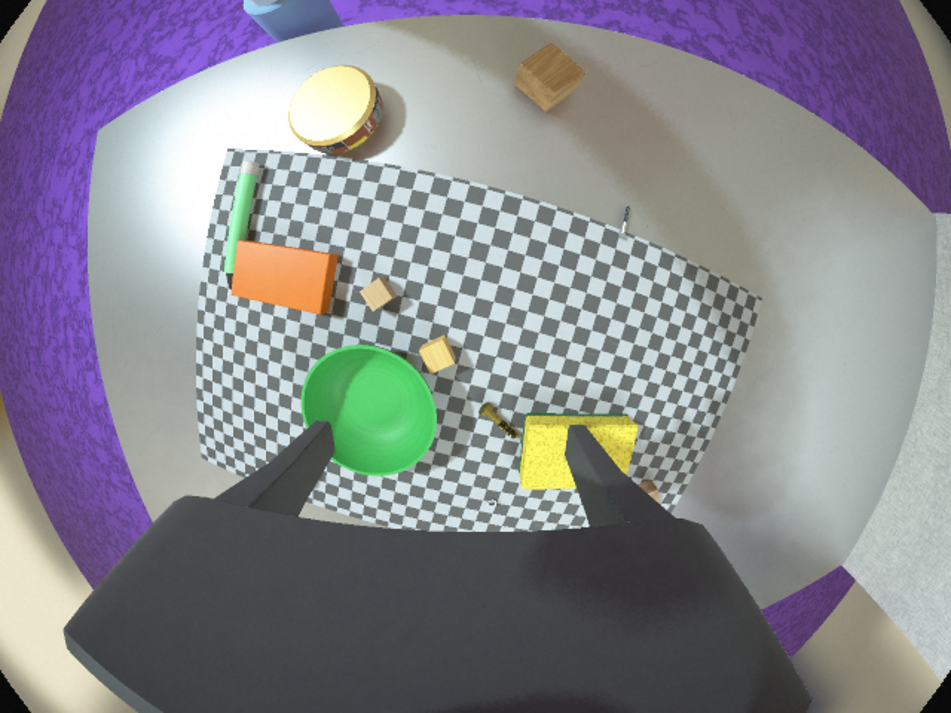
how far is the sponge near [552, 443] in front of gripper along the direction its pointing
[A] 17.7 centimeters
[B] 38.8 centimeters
A
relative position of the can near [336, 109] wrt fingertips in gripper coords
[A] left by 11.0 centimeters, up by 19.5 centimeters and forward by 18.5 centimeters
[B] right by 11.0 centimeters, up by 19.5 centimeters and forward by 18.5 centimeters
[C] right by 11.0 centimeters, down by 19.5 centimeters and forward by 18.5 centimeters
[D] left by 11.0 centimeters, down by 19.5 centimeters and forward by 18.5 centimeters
A
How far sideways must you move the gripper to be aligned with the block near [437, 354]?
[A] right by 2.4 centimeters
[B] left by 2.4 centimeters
B
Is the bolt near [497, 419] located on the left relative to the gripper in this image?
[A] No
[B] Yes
A
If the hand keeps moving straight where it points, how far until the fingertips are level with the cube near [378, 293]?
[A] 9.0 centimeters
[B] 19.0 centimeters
B
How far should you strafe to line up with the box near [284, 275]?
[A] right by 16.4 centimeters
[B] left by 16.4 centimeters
B
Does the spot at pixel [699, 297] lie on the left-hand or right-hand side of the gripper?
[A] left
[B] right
B
